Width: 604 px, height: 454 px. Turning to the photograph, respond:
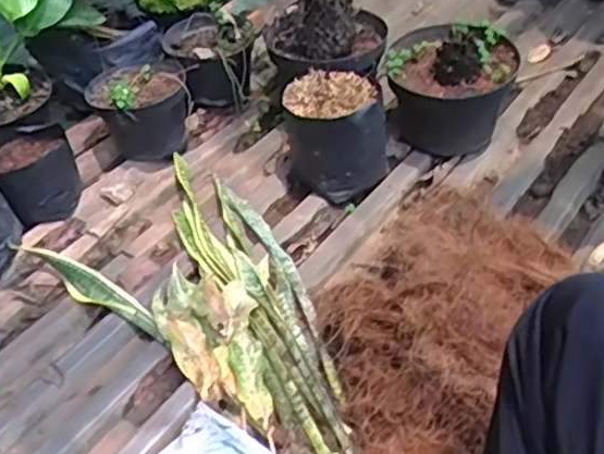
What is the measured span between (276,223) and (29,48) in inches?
22.67

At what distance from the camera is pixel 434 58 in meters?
1.122

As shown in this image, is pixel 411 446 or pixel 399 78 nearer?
pixel 411 446

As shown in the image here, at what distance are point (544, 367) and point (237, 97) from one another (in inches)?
33.67

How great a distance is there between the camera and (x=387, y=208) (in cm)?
108.5

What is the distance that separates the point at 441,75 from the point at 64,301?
0.672 m

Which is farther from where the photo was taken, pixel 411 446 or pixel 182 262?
pixel 182 262

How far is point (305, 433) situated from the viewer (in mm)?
797

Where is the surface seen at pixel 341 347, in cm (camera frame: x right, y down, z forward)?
(4.5, 13.9, 80.0)

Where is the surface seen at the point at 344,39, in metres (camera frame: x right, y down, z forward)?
(0.070, -0.310, 1.136)

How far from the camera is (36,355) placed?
944 mm

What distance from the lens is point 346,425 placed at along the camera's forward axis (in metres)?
0.778

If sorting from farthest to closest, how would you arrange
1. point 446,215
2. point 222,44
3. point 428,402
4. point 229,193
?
point 222,44, point 229,193, point 446,215, point 428,402

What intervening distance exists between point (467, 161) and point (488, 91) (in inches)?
5.12

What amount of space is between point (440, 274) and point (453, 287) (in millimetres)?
29

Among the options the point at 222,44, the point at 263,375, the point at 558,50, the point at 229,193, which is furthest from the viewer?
the point at 558,50

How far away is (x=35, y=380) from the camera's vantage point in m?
0.879

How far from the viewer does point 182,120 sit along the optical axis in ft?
4.003

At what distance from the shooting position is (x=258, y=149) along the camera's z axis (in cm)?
117.7

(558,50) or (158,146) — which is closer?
(158,146)

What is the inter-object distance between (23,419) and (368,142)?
0.606 metres

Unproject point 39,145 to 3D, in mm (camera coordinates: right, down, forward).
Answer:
(-416, -130, 1091)

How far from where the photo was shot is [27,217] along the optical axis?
3.491 ft
